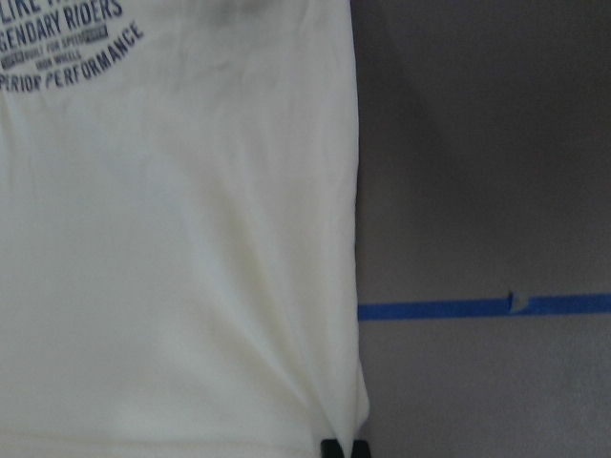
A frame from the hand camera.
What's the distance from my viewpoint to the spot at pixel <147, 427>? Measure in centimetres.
30.0 cm.

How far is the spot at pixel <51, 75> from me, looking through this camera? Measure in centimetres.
27.6 cm.

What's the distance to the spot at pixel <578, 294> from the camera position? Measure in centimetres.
23.0 cm.

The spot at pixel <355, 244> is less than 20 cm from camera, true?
No.

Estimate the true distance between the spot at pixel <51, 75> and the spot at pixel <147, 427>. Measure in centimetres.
23.8 cm.

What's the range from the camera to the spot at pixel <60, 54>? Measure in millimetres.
270 mm.

